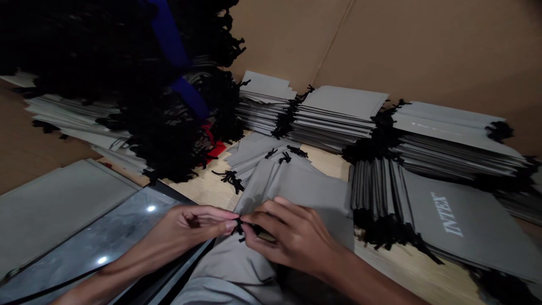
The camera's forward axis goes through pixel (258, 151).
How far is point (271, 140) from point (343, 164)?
0.224 metres

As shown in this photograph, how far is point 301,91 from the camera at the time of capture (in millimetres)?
517

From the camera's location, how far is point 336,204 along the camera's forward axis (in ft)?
0.861

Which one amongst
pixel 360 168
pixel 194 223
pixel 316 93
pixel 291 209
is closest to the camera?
pixel 291 209

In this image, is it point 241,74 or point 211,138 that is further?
point 241,74

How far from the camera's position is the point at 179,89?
20.1 cm

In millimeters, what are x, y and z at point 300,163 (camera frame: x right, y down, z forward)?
(107, 40, 338)

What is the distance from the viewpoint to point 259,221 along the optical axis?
6.94 inches

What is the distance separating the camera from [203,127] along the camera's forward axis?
28.8 centimetres

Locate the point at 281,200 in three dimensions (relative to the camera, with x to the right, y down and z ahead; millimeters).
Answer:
(35, 100, 203)

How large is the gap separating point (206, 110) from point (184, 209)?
0.235 meters

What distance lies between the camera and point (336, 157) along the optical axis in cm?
38.9

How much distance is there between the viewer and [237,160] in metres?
0.347

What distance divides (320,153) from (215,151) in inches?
11.89

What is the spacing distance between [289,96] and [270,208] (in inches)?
19.38

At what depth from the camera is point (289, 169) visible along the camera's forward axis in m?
0.309

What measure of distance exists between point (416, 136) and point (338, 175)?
18.3 cm

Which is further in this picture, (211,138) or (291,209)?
(211,138)

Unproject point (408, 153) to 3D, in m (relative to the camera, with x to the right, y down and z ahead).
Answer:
(0.337, 0.008, 0.298)

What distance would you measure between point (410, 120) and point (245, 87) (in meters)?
0.478

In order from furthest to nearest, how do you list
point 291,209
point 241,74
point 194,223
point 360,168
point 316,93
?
point 241,74 → point 316,93 → point 360,168 → point 194,223 → point 291,209

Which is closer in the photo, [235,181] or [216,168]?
[235,181]

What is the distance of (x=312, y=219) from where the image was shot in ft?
0.599
